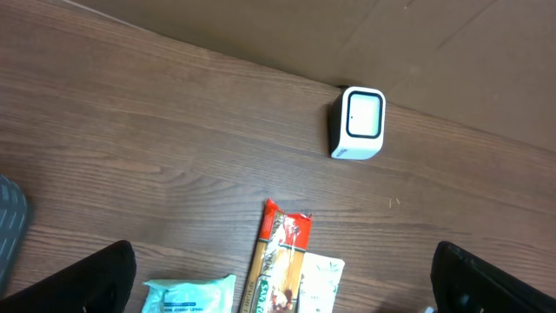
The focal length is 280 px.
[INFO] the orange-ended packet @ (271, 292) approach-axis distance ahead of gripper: 0.225 metres.
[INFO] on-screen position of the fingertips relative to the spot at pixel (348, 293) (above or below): Above.
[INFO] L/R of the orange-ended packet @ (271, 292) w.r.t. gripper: Left.
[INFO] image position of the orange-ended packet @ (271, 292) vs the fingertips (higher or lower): Lower.
